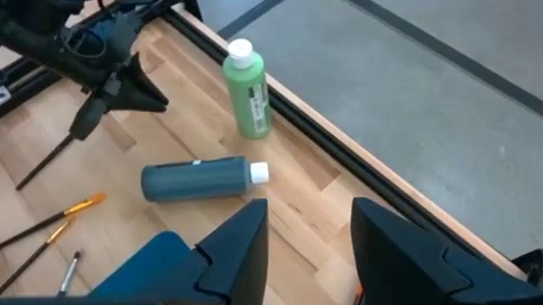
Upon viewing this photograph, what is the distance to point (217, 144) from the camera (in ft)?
1.88

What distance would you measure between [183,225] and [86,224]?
0.438ft

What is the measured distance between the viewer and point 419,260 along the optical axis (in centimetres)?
6.9

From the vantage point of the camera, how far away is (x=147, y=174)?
0.50m

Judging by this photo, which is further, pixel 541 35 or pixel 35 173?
pixel 541 35

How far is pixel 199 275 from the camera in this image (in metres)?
0.06

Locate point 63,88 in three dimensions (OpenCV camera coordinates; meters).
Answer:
(-0.344, -0.105, 0.647)

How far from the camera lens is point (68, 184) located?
0.56 metres

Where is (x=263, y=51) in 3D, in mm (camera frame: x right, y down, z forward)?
(-35, -468, 1806)

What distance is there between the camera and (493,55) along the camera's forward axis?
1714 mm

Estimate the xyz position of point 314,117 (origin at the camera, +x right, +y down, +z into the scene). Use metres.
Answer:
(0.064, -0.052, 0.571)

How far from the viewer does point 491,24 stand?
180.9 cm

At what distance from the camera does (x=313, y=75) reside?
172.0 cm

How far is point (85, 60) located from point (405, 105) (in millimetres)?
1398

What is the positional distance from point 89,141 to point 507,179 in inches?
56.20

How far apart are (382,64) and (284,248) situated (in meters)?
1.43

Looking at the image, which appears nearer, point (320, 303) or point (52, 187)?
point (320, 303)

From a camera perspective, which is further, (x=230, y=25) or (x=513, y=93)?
(x=230, y=25)

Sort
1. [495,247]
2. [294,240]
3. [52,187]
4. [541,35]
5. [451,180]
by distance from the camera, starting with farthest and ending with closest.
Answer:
1. [541,35]
2. [451,180]
3. [495,247]
4. [52,187]
5. [294,240]

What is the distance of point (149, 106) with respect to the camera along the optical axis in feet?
1.76

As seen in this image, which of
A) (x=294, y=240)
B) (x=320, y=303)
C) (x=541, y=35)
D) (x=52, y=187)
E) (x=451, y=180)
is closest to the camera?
(x=320, y=303)

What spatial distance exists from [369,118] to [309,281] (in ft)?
3.99

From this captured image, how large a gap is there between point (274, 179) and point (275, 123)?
9.3 cm
